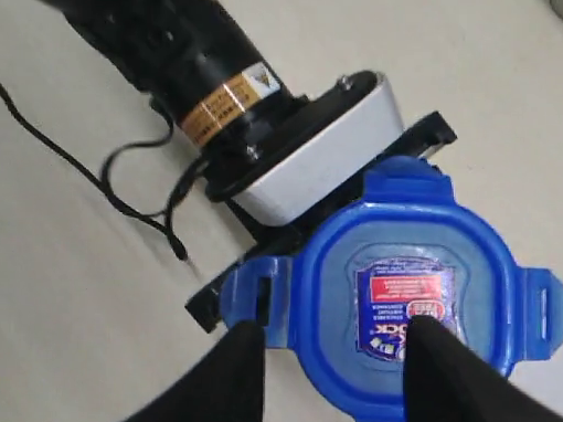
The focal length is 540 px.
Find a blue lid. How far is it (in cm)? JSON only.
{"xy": [403, 253], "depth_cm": 20.8}
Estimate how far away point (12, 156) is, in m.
0.40
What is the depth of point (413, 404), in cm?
11.0
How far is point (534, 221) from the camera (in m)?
0.39
